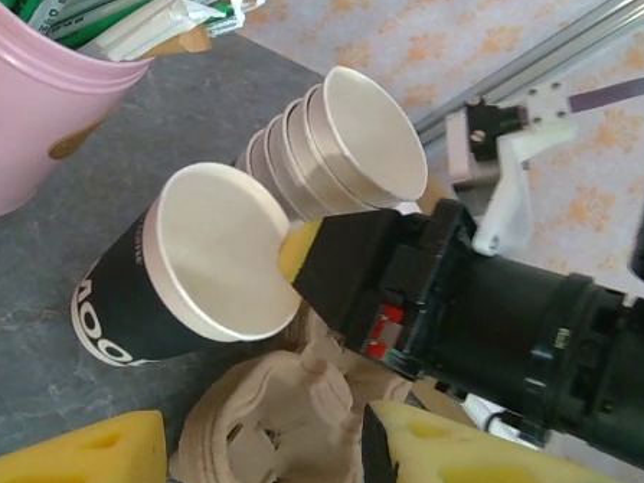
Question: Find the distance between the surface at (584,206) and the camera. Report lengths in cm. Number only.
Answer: 70

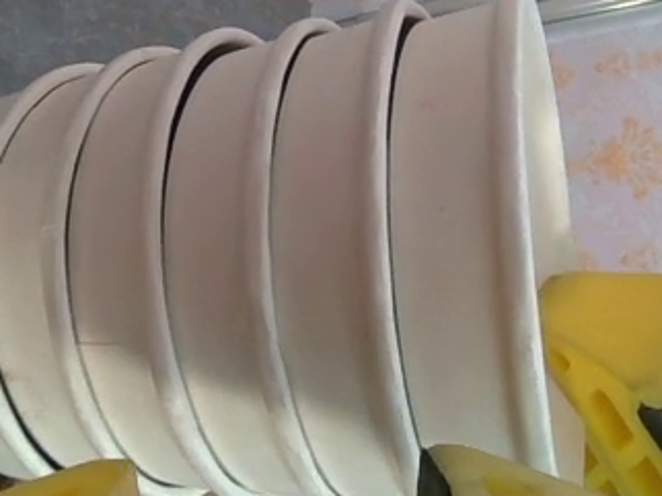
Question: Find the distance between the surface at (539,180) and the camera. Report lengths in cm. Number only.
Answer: 16

